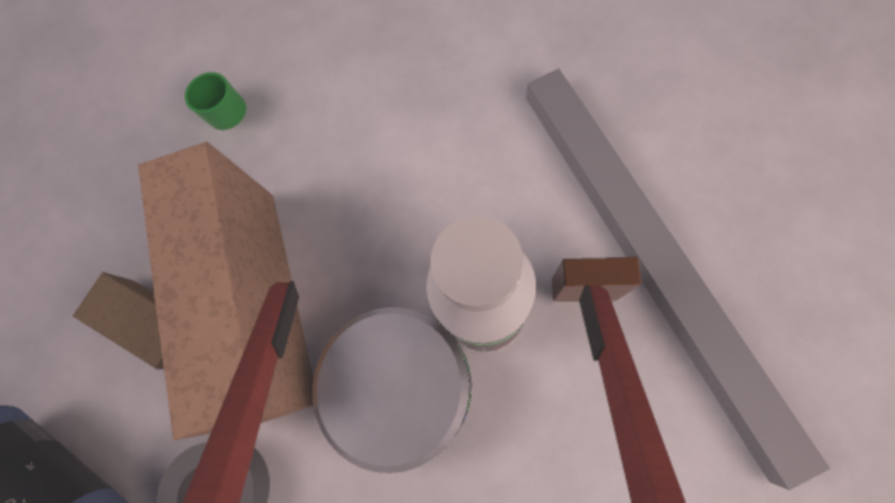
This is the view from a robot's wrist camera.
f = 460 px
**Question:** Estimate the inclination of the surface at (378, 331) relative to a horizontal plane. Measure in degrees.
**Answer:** 0°

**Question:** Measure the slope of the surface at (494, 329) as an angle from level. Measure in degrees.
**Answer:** 72°

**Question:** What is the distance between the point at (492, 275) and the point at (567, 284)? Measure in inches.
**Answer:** 4 in

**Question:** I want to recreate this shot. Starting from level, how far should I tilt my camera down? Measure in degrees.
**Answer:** 74°

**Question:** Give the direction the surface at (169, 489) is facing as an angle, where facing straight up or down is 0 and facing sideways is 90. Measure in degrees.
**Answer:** 1°

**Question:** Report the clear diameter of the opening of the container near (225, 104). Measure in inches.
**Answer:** 1 in

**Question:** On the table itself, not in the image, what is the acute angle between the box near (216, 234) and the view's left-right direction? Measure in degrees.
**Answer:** 73°

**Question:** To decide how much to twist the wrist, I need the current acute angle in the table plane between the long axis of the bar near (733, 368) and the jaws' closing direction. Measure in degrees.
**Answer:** 64°

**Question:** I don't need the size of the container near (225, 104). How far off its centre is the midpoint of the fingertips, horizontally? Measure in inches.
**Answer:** 10 in

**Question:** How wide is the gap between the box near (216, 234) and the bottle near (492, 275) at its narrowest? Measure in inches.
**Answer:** 4 in

